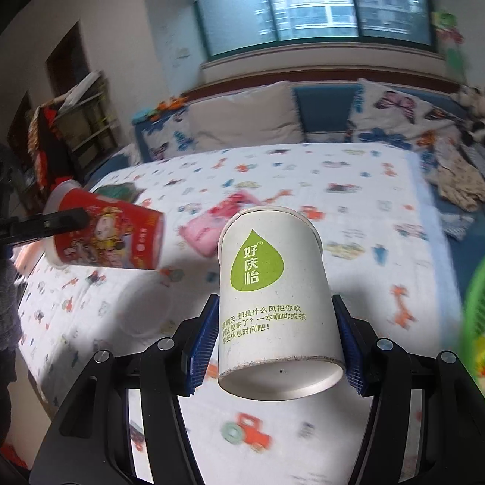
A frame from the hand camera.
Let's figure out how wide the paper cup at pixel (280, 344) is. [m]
Approximately 0.047 m.
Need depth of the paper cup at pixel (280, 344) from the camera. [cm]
The depth is 7.0 cm.
